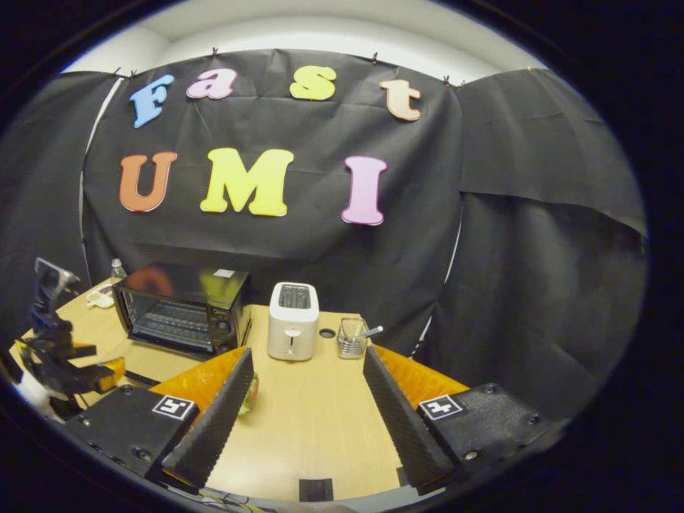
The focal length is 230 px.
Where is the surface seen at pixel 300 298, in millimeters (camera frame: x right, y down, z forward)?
(-102, 120, 556)

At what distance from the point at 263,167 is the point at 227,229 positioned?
0.30 meters

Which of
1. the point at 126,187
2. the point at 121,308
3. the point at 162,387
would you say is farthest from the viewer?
the point at 126,187

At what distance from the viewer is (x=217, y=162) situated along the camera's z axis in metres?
0.73

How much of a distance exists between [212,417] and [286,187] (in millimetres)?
850

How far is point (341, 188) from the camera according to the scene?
0.83 m

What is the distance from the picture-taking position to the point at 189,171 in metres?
0.70

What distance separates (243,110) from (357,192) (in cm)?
61.6

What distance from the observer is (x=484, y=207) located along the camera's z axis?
0.81m

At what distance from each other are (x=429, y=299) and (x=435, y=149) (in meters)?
0.78

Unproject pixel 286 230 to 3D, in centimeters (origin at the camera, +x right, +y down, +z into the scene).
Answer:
(-20.3, -11.1, 82.9)

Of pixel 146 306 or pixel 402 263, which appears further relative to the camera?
pixel 402 263

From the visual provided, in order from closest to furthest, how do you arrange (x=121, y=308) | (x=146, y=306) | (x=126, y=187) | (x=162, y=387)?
(x=162, y=387) → (x=121, y=308) → (x=146, y=306) → (x=126, y=187)

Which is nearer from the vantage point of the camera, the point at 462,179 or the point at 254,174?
the point at 254,174

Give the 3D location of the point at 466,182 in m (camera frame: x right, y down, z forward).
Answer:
(0.584, -0.375, 0.884)

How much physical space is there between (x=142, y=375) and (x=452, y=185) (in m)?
1.33

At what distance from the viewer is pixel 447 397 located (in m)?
0.07

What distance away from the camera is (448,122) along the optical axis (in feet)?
2.81

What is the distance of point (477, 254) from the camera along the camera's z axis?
2.744 ft

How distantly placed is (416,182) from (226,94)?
3.044 feet

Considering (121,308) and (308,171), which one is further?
(308,171)

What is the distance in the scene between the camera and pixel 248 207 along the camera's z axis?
0.79 metres

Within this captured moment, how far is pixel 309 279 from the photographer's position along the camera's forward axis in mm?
876
